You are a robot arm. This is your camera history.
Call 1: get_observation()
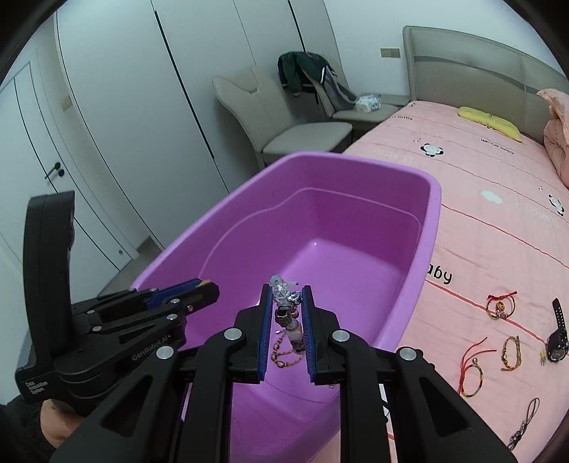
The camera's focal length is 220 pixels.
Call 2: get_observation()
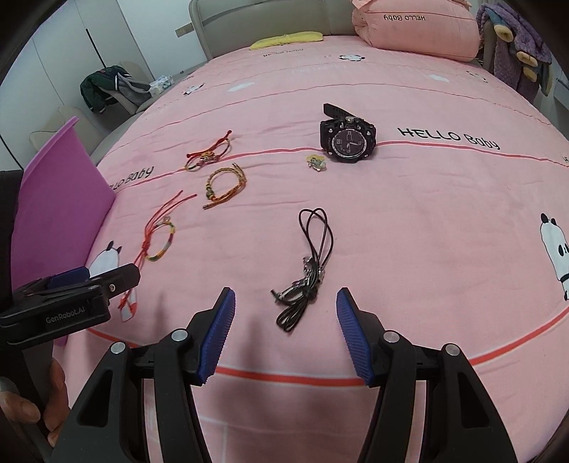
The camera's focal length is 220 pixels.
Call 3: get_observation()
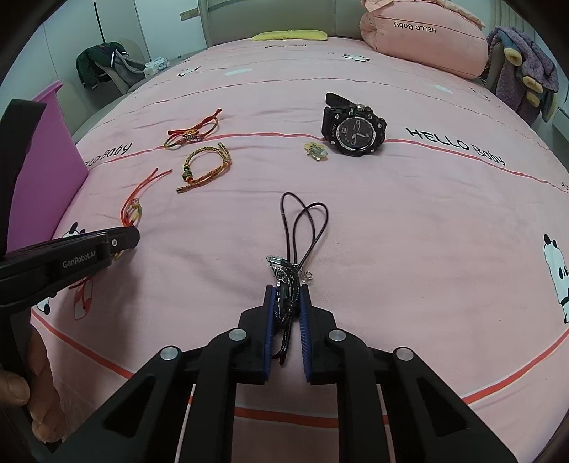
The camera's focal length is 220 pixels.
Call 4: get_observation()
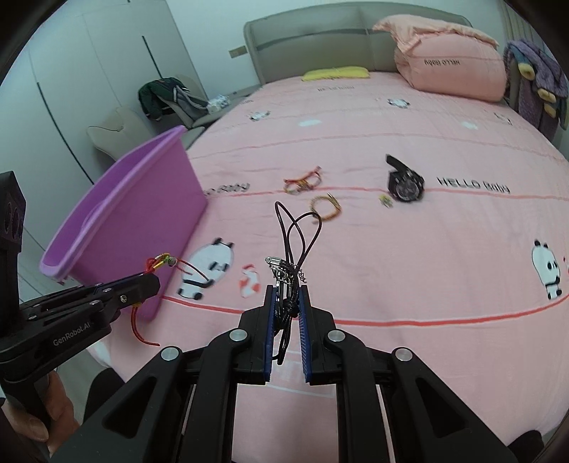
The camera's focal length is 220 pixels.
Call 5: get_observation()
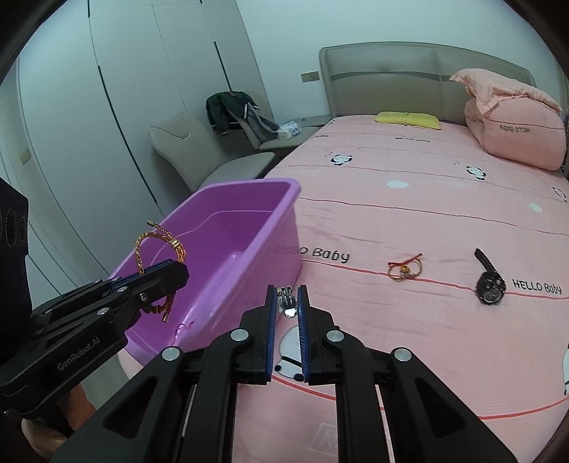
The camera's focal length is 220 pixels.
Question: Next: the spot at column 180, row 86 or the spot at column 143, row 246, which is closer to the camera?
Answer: The spot at column 143, row 246.

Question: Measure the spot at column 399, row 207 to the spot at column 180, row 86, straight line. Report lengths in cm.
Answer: 151.6 cm.

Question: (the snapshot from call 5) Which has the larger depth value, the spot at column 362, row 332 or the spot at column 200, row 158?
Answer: The spot at column 200, row 158.

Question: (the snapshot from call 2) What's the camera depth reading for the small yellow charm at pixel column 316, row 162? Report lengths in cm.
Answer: 23.6 cm.

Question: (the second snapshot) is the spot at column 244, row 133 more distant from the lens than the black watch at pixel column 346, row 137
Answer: Yes.

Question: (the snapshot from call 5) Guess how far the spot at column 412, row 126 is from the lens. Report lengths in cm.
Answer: 111.4 cm.

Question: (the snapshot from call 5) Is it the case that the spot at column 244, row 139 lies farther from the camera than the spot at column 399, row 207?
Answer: Yes.

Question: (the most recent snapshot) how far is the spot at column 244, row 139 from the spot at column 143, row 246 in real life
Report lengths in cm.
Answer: 168.7 cm.

